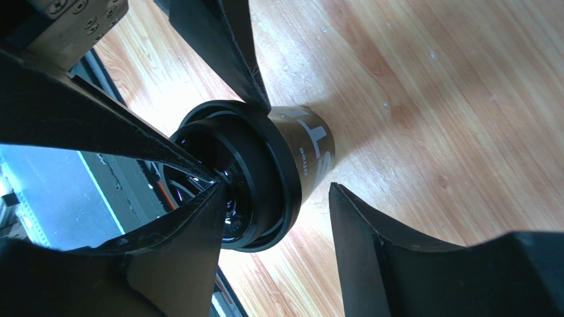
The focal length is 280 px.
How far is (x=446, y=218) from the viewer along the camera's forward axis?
192 mm

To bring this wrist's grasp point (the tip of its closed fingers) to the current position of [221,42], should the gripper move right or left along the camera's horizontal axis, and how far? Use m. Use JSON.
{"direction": "left", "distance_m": 0.022}

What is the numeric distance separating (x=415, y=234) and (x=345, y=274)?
0.039 meters

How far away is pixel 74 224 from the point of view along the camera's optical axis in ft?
1.756

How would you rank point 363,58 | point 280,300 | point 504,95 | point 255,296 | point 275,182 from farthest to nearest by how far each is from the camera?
point 255,296 → point 280,300 → point 363,58 → point 504,95 → point 275,182

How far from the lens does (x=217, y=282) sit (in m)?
0.355

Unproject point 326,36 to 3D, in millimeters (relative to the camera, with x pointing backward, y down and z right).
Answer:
(-204, -87, 35)

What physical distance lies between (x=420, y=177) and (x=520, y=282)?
173mm

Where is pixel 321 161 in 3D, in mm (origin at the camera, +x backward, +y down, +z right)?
(-186, 3, 28)

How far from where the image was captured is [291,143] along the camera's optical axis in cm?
15.2

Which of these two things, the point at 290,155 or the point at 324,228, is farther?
the point at 324,228

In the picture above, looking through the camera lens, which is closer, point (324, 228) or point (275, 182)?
point (275, 182)

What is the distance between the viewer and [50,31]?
87mm

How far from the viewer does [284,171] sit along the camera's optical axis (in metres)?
0.135

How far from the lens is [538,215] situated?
165 mm

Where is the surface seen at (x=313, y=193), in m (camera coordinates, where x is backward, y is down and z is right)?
(-0.243, 0.031, 0.030)

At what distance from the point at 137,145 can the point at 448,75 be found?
17.5 centimetres

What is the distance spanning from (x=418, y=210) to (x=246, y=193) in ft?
0.436

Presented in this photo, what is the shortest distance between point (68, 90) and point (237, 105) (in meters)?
0.081

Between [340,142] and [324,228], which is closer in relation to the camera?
[340,142]

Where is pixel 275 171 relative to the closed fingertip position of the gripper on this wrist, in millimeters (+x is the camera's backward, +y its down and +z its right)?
(12, -11, -1)

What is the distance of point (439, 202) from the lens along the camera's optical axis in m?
0.192

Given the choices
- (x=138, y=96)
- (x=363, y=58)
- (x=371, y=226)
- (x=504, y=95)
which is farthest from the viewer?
(x=138, y=96)

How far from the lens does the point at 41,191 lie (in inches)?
23.23

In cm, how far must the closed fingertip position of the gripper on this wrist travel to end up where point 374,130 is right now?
9.5

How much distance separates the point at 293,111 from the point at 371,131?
0.191 ft

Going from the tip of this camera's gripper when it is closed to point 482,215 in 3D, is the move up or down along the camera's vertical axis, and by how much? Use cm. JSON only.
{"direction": "down", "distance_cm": 2.0}
